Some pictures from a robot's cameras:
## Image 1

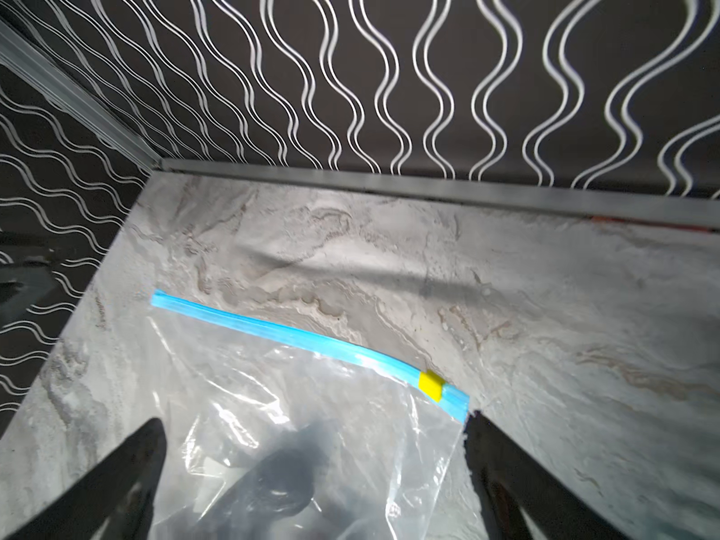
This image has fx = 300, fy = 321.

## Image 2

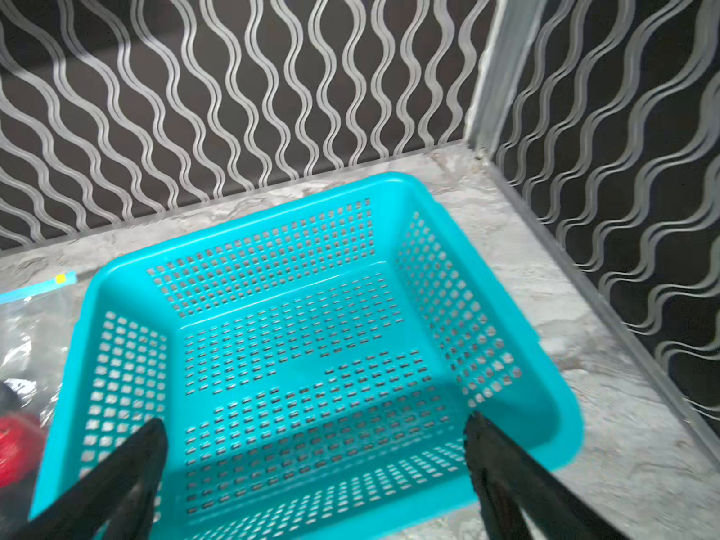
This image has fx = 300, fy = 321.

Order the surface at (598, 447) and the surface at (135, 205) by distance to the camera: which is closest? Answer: surface at (598, 447)
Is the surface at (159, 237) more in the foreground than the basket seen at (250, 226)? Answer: no
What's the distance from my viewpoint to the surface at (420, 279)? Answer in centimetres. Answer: 33.7
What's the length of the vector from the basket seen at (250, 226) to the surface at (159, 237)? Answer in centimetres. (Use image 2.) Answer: 24.0
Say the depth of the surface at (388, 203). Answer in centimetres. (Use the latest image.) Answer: 33.9
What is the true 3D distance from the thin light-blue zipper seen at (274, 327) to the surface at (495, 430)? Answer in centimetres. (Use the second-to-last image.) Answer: 23.7
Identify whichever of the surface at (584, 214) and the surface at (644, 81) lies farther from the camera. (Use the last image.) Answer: surface at (584, 214)
